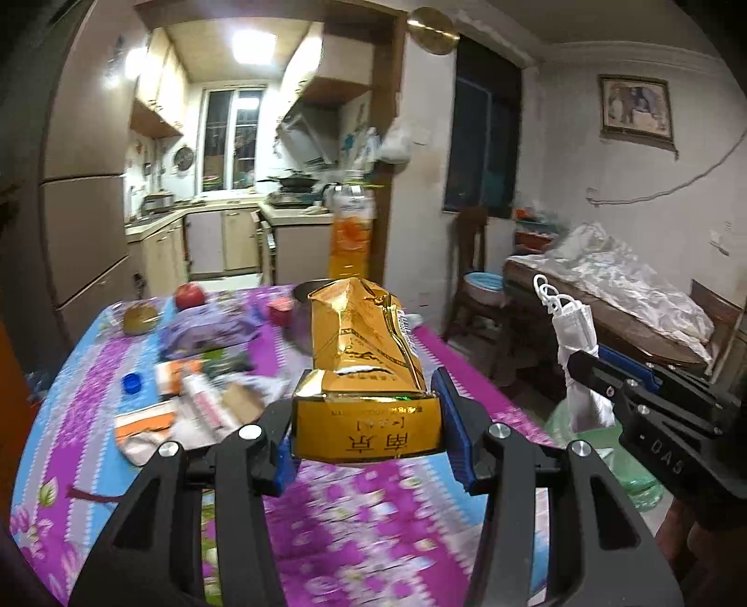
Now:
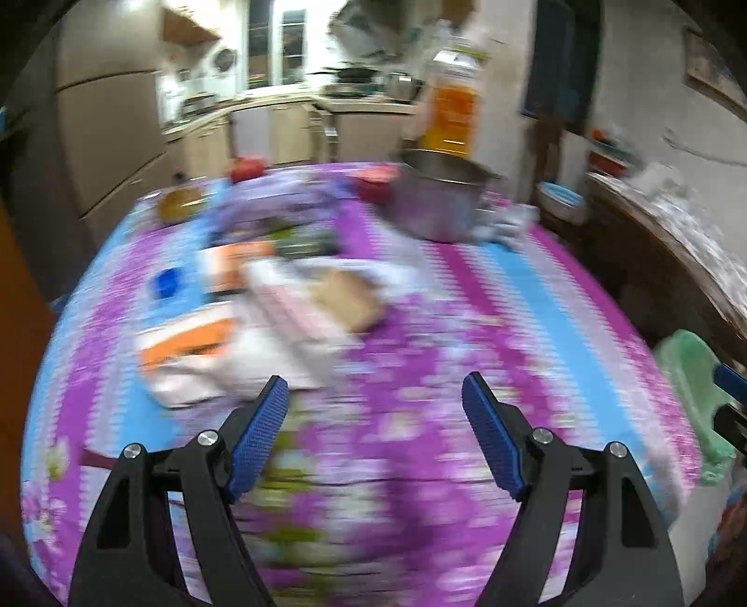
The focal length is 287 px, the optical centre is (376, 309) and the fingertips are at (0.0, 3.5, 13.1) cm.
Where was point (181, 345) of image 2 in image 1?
[144, 426]
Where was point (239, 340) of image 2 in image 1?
[181, 426]
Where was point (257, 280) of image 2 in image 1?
[191, 388]
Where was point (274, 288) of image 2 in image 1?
[202, 394]
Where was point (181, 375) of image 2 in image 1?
[145, 444]
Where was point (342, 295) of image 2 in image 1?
[241, 400]
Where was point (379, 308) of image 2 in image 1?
[265, 409]
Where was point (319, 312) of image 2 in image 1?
[226, 410]
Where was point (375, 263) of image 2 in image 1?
[266, 379]
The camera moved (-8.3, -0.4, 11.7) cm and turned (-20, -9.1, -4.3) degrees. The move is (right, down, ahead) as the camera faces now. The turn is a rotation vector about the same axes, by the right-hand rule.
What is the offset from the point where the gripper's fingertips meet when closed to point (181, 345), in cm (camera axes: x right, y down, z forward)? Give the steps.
Match in image 1: (144, 426)
Lens distortion: too large to triangulate
Depth: about 18.8 cm
Right of the camera: about -15.5 cm
Down from the camera: about 2.9 cm
From the fingertips = (right, down, depth) - fingertips = (-15.5, 2.9, 18.8) - (0.0, 3.5, 13.1) = (-15.5, -0.6, 5.7) cm
Between the fingers? no
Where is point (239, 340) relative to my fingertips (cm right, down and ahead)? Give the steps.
Match in image 1: (181, 426)
Lens distortion: too large to triangulate
Depth: about 18.0 cm
Right of the camera: about -9.3 cm
Down from the camera: about 2.1 cm
From the fingertips = (right, down, depth) - fingertips = (-9.3, 2.1, 18.0) - (0.0, 3.5, 13.1) = (-9.3, -1.4, 4.9) cm
Between the fingers? no
